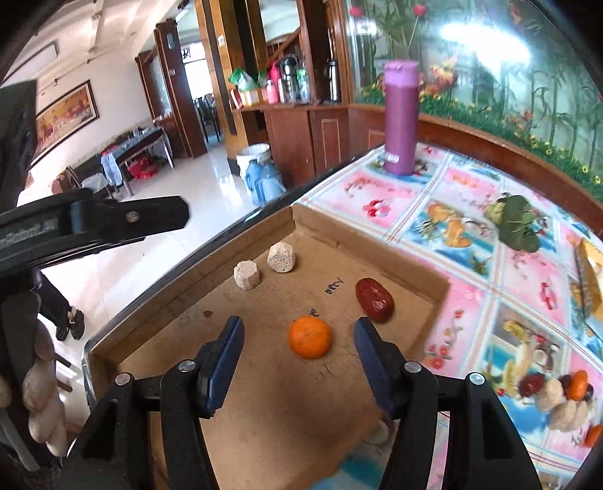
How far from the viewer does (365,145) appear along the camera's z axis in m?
1.25

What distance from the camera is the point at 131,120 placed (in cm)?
304.5

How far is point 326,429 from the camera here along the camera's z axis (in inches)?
5.28

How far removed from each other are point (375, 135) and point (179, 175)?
8.538ft

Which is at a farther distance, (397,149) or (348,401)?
(397,149)

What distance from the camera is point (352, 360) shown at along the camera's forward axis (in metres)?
0.17

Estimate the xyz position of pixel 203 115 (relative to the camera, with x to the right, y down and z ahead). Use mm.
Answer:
(-1712, -2619, 3325)

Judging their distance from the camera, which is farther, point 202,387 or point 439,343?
point 439,343

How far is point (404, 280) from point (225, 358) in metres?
0.18

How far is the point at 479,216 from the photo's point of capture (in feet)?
0.91

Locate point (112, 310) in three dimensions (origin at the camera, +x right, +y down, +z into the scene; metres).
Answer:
(-1.302, 0.348, 1.205)

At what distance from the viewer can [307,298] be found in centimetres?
21.9

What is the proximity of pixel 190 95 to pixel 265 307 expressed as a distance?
3.78 metres

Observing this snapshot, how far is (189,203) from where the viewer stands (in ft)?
6.64

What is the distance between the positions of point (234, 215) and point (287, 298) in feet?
5.34

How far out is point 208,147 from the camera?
11.178ft

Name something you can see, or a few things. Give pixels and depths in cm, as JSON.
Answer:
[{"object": "cardboard tray", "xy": [399, 259], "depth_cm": 20.5}, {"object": "tablecloth", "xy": [470, 188], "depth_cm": 33.6}]

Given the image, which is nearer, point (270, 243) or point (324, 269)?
point (324, 269)
